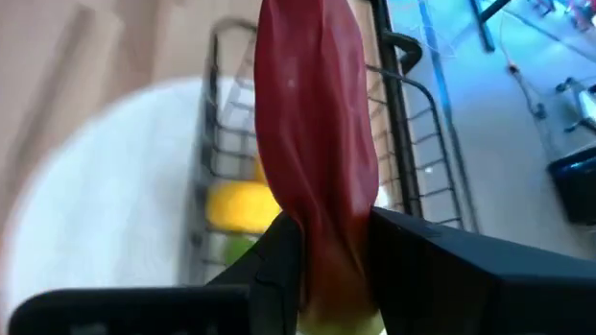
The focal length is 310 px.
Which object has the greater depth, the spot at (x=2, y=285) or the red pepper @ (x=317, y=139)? spot at (x=2, y=285)
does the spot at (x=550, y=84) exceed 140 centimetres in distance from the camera Yes.
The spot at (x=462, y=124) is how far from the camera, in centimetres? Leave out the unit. 216.3
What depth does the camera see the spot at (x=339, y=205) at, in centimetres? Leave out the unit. 8.8
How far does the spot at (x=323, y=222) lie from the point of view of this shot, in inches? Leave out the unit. 3.5
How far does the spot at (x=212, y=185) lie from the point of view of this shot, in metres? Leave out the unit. 0.319
